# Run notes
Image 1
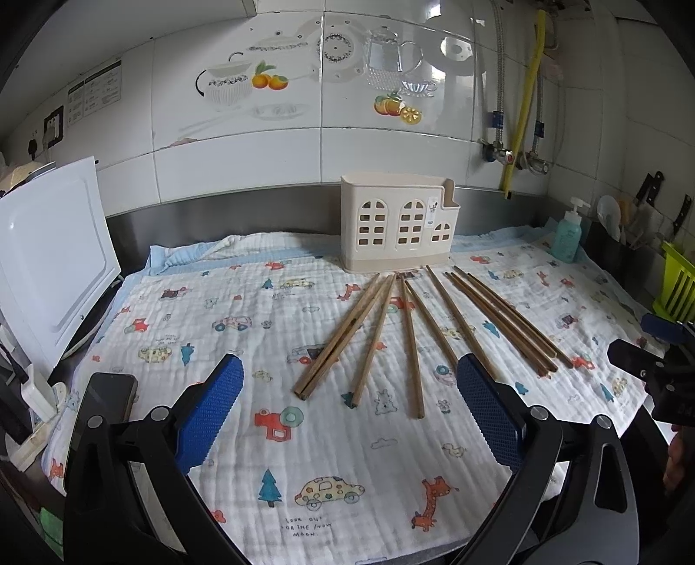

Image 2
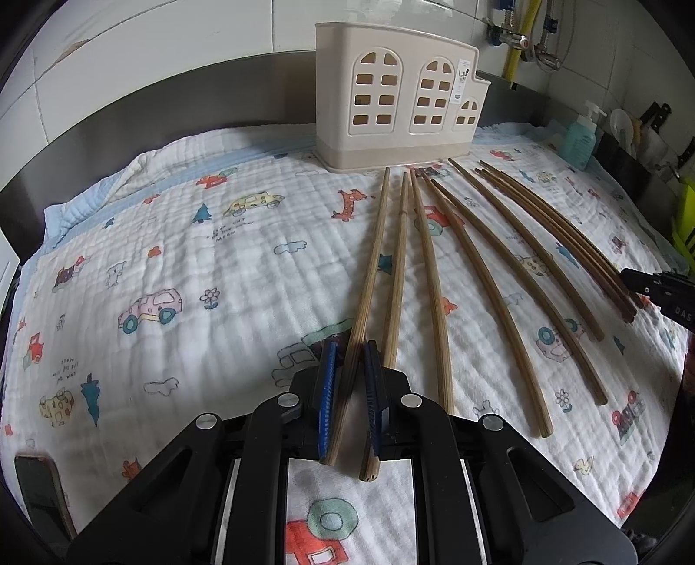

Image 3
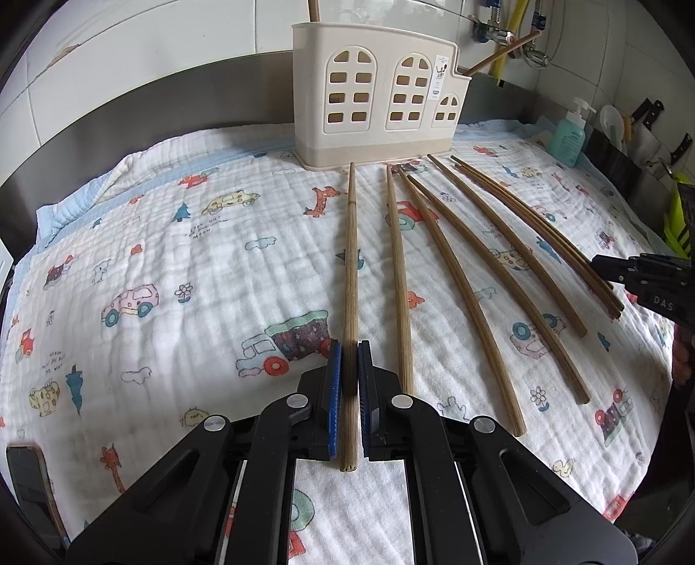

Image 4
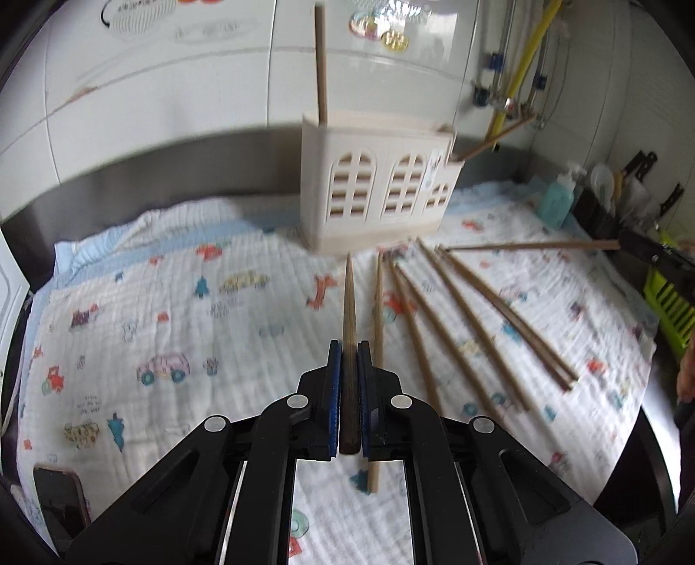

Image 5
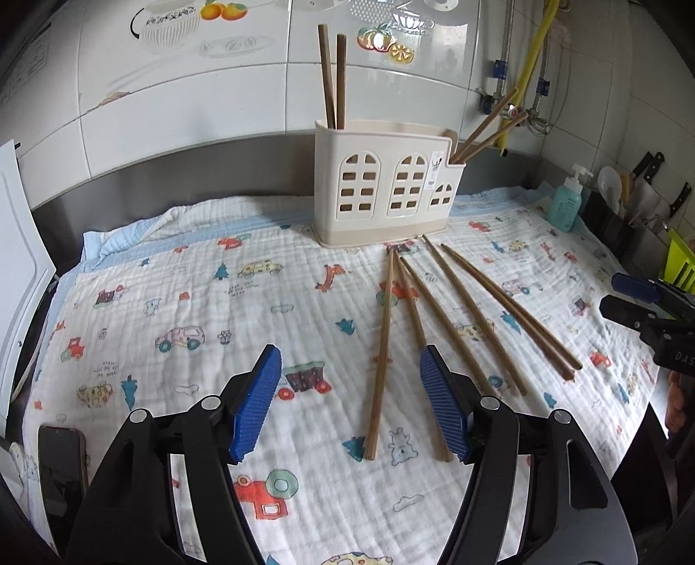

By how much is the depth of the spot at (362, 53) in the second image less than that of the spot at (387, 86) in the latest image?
188 millimeters
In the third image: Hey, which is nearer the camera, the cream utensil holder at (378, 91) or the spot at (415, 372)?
the spot at (415, 372)
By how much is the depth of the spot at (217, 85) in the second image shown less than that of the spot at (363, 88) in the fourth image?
100 millimeters
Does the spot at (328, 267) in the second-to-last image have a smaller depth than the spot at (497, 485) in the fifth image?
nope
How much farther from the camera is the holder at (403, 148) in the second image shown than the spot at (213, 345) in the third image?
114 millimeters
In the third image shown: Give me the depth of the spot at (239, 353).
122 millimeters
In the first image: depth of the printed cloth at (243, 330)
300 millimeters
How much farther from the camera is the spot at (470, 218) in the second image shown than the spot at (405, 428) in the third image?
133 millimeters
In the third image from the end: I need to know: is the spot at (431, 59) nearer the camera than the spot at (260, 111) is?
yep
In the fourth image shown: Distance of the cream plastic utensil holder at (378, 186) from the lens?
254 millimeters
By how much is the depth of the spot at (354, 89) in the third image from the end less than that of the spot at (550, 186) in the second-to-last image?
256 millimeters
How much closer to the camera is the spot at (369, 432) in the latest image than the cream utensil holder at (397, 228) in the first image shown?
227 millimeters
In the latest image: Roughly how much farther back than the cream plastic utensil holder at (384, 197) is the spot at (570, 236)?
149 millimeters
